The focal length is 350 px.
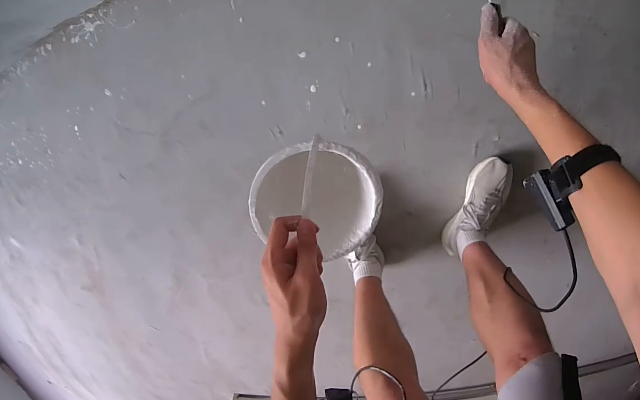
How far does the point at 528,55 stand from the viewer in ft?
1.056

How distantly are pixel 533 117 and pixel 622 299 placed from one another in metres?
0.203

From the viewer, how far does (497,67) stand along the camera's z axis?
0.329m

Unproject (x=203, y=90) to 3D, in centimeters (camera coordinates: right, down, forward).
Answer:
(-30.1, -26.7, 80.0)

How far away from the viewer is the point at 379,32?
697 mm

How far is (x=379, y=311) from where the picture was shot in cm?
70.2

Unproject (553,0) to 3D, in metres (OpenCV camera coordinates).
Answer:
(0.485, -0.489, 0.572)

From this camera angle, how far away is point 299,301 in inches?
12.61

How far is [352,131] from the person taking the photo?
2.636 feet

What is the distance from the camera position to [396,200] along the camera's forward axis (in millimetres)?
883

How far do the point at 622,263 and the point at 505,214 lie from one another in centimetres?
75.3

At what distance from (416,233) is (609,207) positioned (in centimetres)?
71.9

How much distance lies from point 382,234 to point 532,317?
53.2 centimetres

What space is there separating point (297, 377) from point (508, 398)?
1.026 ft

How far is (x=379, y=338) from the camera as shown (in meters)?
0.626

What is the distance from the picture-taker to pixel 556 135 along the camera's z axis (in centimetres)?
27.6

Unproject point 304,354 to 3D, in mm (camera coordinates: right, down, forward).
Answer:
(-22, 153, 327)
